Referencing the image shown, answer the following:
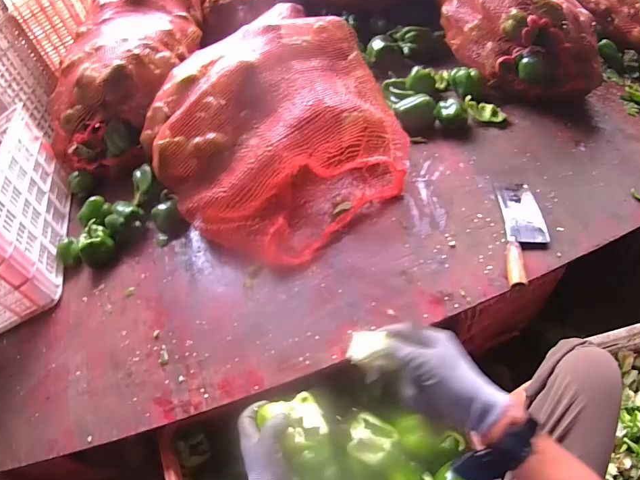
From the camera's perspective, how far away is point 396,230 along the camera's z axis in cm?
73.5

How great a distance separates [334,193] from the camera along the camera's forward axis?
80.5cm

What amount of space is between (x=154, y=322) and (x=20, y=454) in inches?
15.40

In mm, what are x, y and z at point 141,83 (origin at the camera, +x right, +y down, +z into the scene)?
(-394, -376, 851)

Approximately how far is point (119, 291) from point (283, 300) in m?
0.346

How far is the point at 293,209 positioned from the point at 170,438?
0.474 m

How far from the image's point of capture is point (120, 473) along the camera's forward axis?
0.843m

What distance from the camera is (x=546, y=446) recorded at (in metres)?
0.320

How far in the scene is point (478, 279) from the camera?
0.648 metres

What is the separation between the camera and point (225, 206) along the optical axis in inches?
27.98

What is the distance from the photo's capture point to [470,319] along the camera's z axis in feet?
2.193

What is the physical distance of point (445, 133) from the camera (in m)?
0.876

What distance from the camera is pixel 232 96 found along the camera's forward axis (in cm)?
75.1

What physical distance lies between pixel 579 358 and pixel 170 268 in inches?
28.03

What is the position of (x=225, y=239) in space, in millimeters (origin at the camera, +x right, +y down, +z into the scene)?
(-171, -2, 745)

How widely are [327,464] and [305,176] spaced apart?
0.530 metres

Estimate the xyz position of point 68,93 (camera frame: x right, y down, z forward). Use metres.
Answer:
(-0.643, -0.419, 0.911)
